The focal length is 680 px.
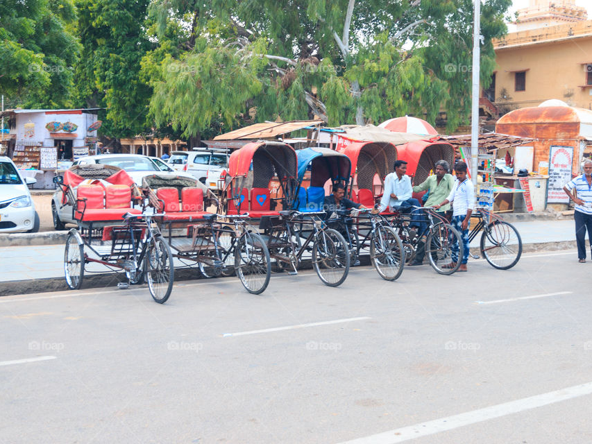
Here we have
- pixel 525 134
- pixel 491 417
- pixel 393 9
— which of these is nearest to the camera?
pixel 491 417

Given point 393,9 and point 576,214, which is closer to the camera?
point 576,214

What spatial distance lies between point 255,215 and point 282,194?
1398 mm

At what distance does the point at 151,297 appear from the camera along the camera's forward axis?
866cm

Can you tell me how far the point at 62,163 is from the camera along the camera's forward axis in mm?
31060

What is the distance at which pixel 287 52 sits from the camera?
1175 inches

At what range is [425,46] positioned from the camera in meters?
29.7

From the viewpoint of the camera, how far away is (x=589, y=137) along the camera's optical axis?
2224 cm

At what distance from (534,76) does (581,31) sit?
3.51 m

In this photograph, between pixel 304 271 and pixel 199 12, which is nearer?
pixel 304 271

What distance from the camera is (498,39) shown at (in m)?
35.0

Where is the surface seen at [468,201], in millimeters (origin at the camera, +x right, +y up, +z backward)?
(2741, 325, -10655)

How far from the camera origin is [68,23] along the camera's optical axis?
21878mm

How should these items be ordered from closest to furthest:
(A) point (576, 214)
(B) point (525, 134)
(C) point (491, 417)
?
(C) point (491, 417) → (A) point (576, 214) → (B) point (525, 134)

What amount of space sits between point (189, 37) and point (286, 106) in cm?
1033

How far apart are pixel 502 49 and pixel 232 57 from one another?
1801 centimetres

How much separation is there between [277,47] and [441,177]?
63.6ft

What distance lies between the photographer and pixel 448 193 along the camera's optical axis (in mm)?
11261

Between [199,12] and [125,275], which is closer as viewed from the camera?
[125,275]

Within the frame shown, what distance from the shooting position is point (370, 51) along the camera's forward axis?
27910mm

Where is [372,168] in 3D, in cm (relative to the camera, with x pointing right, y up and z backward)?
(172, 120, -1517)

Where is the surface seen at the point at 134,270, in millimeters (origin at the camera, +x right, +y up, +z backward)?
(-2139, -647, -8985)

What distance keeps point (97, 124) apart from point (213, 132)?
7.32 metres
